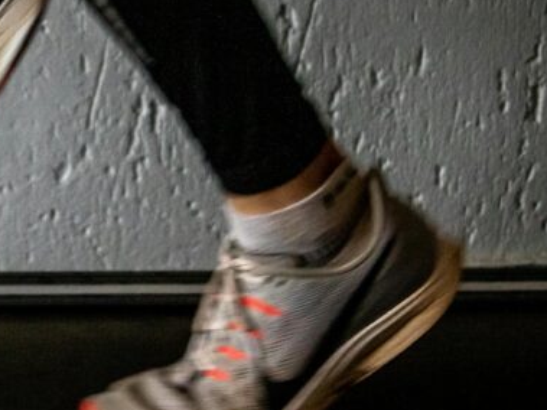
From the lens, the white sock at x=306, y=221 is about 1.42 m away.
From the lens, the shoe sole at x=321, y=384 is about 1.49 m away.
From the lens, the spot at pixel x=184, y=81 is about 1.33 m away.
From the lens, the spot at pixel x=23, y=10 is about 1.37 m away.
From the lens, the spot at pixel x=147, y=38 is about 1.33 m away.
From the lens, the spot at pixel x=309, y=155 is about 1.38 m away.
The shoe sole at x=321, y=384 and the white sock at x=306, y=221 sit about 0.14 m from each other.
